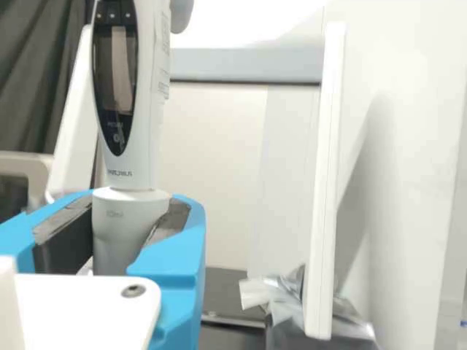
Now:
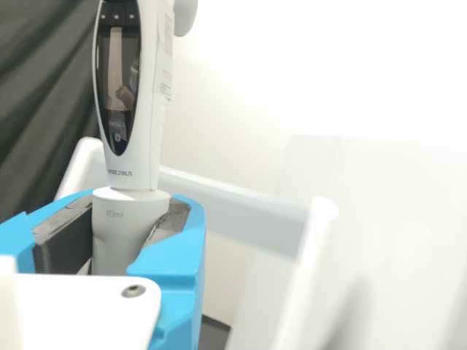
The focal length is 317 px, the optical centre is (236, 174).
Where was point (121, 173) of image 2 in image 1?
moved
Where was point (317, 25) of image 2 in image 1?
out of view
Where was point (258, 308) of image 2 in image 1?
[273, 209]
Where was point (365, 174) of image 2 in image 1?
[361, 25]
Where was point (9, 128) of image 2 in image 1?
out of view
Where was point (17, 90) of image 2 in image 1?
out of view
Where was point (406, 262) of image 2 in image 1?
[417, 59]
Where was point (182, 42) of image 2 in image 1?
hidden
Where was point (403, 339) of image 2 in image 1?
[428, 117]
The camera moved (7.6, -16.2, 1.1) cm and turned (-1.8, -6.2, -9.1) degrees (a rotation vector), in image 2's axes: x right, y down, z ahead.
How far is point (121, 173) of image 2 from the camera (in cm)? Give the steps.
In image 1: it moved, so can't triangulate
Depth ≈ 11.0 cm
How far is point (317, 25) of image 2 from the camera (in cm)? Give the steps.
In image 1: out of view, so can't triangulate
Depth ≈ 104.4 cm
